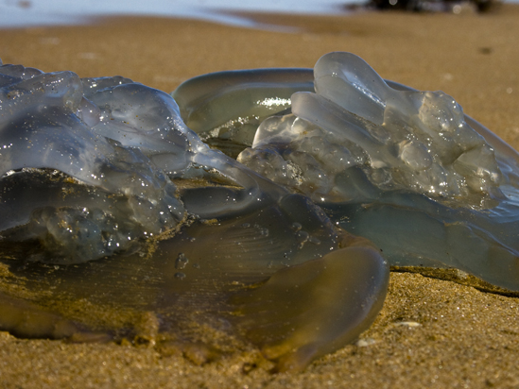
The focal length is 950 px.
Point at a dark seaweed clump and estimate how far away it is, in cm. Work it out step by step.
Location: (435, 2)
Endpoints: (361, 5), (500, 0)
Size in the image = √((500 − 361)² + (5 − 0)²) = 139 px
Actual size ≈ 40.0 cm
Depth = focal length × actual size / size in the image = 950 × 40.0 / 139 = 273.4 cm
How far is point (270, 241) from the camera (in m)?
1.264
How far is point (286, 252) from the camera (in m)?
1.260
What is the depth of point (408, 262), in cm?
129.2
